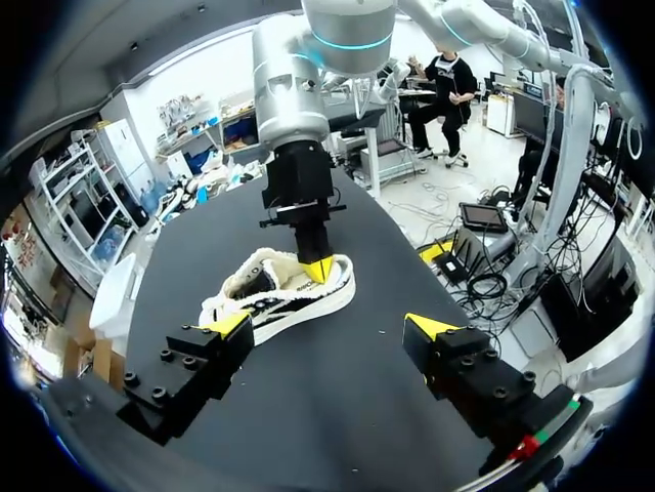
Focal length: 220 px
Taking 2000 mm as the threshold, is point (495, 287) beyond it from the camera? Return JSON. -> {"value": false}
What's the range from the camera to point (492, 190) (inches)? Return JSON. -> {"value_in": 62.6}
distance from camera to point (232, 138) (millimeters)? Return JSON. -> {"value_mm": 3550}
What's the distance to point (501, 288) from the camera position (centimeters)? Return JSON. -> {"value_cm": 79.5}
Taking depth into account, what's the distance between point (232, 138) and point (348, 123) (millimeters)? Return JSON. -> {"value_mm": 3302}
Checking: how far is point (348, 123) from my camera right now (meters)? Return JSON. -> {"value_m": 1.214}
